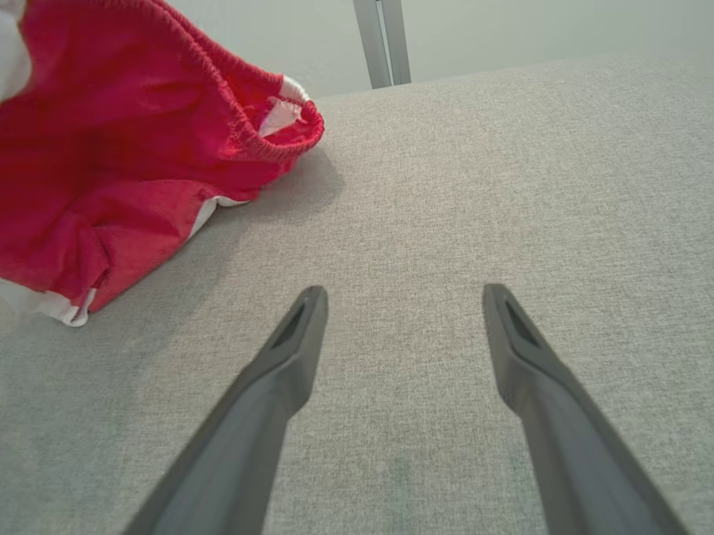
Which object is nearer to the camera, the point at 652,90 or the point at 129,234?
the point at 129,234

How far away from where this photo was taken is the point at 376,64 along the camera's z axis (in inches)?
27.45

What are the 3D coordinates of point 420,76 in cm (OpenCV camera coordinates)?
(11.8, -35.2, 70.3)

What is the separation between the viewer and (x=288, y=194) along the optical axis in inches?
11.74

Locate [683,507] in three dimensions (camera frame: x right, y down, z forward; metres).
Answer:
(0.123, 0.091, 0.132)

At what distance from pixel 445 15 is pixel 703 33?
1.458 ft

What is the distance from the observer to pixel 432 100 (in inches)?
14.70

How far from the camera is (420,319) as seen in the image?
0.20 metres

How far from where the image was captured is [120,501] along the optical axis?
188 millimetres

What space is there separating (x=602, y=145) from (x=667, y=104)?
88mm

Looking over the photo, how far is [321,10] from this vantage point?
2.106ft

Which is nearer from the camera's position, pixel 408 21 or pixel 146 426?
pixel 146 426

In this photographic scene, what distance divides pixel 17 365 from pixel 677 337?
1.218ft

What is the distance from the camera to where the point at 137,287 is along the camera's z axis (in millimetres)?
268

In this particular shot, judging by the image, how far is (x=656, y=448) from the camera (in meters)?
0.14

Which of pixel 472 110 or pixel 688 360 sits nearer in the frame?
pixel 688 360

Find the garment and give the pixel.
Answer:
(83,164)

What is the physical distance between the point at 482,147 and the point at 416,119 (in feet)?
0.26
